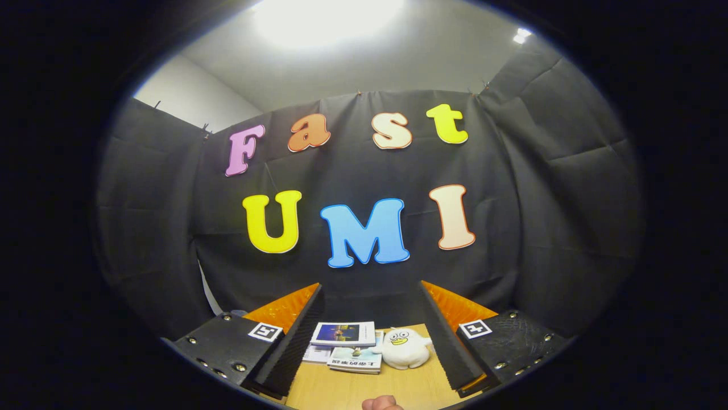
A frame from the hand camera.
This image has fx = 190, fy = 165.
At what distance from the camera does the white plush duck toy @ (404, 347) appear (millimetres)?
393
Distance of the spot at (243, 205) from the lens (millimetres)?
843
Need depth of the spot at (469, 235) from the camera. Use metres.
0.738
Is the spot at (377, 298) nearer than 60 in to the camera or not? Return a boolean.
True
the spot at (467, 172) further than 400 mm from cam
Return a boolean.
True
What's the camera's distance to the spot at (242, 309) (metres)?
0.758
